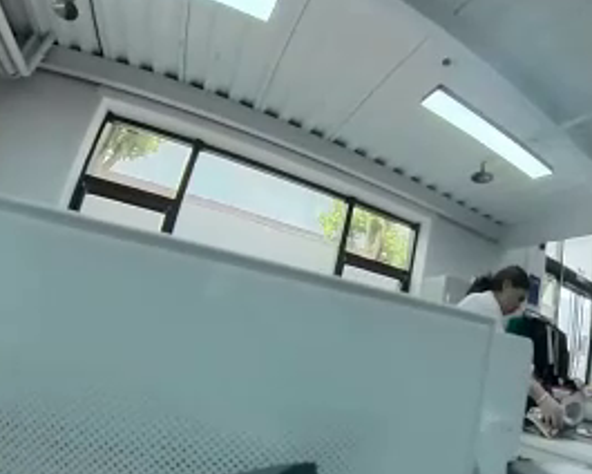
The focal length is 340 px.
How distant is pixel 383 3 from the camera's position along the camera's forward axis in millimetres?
1612

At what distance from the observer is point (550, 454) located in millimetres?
695

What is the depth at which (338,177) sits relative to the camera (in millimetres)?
3523

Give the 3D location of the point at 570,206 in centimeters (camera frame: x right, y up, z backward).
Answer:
(303.8, 49.1, -303.2)

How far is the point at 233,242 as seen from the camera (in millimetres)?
3361

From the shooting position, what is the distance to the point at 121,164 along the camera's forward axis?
125.53 inches

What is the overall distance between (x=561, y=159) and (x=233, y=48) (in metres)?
2.890

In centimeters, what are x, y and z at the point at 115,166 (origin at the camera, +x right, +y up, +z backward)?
(-165.0, 66.1, -316.5)

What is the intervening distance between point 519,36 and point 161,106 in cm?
287.9

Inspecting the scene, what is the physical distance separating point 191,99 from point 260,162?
2.870 feet

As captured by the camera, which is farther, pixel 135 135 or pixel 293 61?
pixel 135 135

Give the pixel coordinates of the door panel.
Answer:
(144, 385)

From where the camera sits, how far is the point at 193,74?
300.6 centimetres

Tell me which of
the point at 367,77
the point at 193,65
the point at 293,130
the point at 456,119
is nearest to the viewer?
the point at 456,119

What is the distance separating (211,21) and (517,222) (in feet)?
13.082

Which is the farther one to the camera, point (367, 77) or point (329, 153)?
point (329, 153)

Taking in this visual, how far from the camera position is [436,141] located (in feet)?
9.592

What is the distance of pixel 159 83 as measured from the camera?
3.062 metres
